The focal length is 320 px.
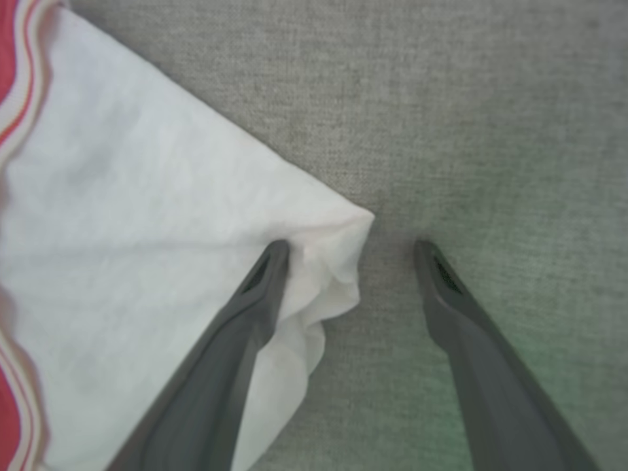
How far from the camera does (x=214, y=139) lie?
9.5cm

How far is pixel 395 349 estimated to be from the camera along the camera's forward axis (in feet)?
0.306

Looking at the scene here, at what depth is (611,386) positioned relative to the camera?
82mm

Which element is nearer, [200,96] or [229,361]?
[229,361]

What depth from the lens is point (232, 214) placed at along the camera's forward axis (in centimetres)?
9.7

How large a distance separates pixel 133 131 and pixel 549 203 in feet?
0.395

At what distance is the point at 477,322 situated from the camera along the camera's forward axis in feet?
0.234

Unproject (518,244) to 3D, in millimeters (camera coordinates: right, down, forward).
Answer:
(56, 3, 82)

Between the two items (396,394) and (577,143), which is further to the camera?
(396,394)

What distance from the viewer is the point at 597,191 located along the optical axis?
76 millimetres

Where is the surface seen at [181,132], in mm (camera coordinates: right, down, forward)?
(-39, -30, 97)

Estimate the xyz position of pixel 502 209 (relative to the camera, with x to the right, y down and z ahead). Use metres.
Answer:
(0.051, -0.007, 0.081)

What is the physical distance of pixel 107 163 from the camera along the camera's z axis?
4.03 inches

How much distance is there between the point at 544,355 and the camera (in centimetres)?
8.5

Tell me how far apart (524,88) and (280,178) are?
0.069 meters

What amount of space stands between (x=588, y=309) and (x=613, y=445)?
0.151 feet

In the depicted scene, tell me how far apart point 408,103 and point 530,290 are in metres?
0.062

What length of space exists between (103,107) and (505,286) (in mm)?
128

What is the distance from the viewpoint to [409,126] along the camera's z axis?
0.271ft
